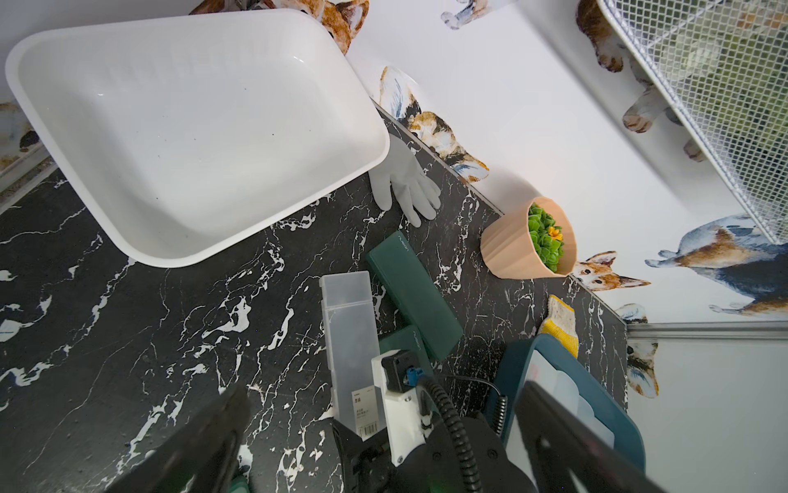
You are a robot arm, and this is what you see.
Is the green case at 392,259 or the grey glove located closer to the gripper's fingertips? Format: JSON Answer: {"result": "green case"}
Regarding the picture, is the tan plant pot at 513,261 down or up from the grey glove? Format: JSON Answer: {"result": "down"}
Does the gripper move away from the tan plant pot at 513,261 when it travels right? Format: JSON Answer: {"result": false}
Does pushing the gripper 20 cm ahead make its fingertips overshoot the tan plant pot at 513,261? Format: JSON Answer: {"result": false}
